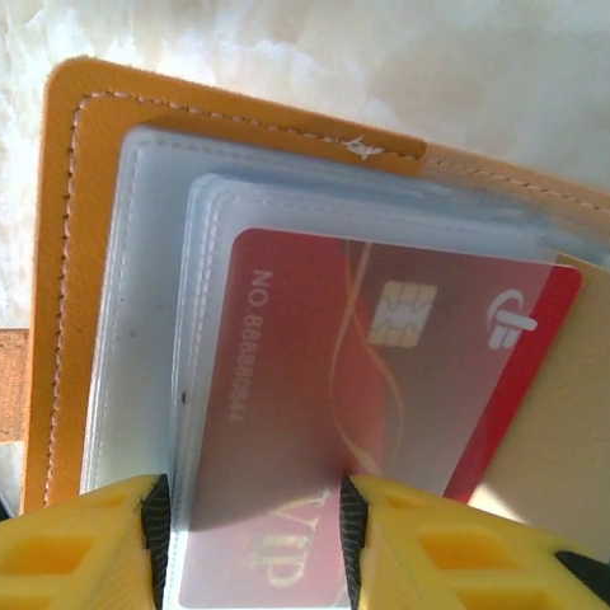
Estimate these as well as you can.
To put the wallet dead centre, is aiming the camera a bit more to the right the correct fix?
no
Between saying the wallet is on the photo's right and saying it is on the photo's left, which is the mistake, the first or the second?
the first
